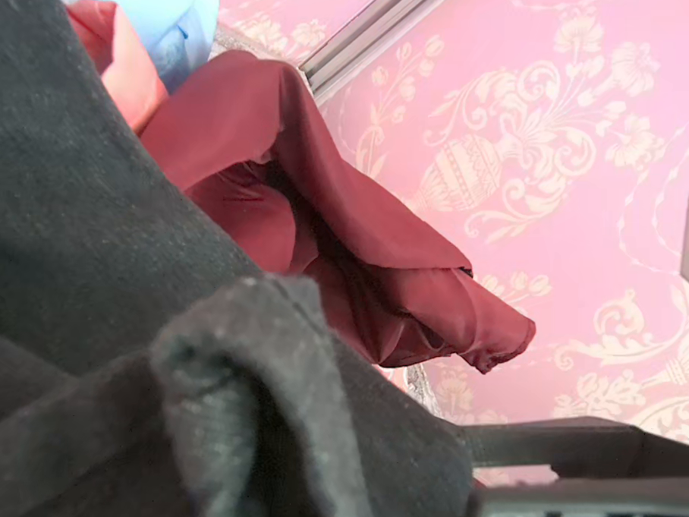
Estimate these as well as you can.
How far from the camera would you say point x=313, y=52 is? roughly 68.4 cm
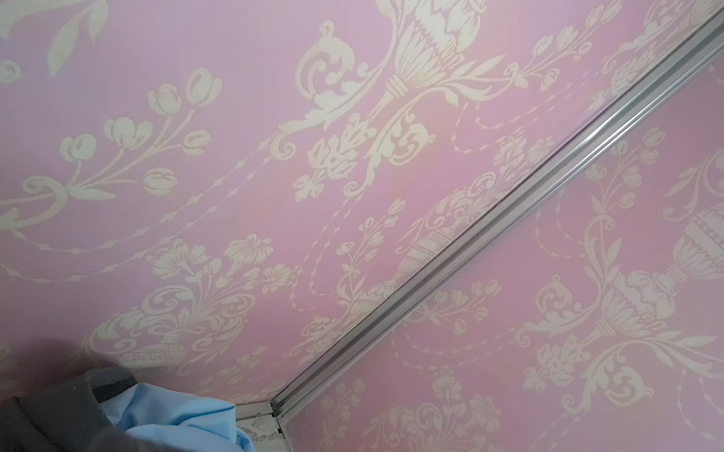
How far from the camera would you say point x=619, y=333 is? roughly 52.2 cm
